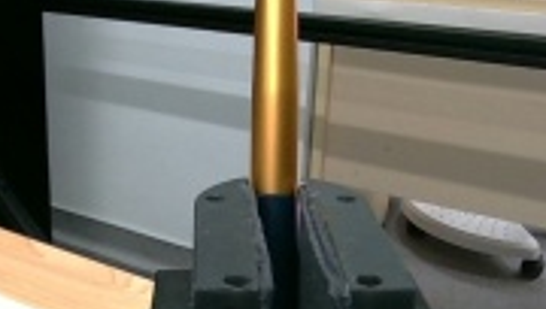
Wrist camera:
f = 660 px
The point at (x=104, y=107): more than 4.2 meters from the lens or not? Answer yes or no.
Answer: no
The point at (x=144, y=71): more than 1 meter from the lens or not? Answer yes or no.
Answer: yes
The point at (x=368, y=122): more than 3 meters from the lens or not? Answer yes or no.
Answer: no
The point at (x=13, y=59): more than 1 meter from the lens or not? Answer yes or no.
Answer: yes
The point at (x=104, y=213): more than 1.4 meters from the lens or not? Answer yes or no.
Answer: yes
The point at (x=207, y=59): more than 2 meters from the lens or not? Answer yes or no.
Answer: no
